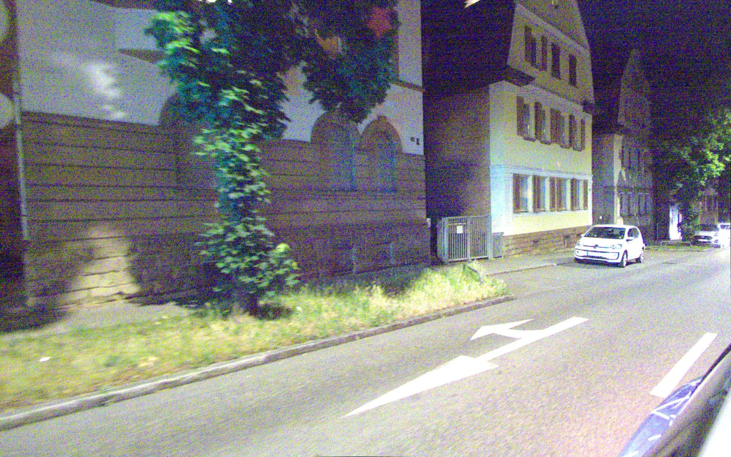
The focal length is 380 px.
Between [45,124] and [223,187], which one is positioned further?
[45,124]

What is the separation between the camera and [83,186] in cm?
616

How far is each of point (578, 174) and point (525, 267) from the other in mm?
9973

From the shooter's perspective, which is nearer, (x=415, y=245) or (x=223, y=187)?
(x=223, y=187)

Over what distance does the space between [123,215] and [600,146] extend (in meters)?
26.2

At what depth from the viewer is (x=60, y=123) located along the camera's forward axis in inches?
235

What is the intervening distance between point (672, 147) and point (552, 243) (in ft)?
38.6

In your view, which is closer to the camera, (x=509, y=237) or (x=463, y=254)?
(x=463, y=254)

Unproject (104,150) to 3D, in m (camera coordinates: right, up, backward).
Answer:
(-4.26, 1.18, -6.30)

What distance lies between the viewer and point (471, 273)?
29.6 feet

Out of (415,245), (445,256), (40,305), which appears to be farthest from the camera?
(445,256)

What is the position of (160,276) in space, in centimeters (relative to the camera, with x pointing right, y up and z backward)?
(-363, -91, -685)

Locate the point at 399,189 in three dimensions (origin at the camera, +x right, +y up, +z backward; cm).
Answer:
(112, 97, -1090)

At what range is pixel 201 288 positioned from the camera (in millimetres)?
7307

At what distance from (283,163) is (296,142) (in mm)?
611

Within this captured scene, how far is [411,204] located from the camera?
11.3m

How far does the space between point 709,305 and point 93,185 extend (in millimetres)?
11006

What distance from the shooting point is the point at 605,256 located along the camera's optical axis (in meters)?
13.7

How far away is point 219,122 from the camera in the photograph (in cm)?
482

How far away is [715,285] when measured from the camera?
9234 millimetres

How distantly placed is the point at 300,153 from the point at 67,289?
499cm

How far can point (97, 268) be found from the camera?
245 inches

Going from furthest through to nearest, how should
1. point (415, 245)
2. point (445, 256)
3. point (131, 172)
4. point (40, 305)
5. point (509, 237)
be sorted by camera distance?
point (509, 237) → point (445, 256) → point (415, 245) → point (131, 172) → point (40, 305)
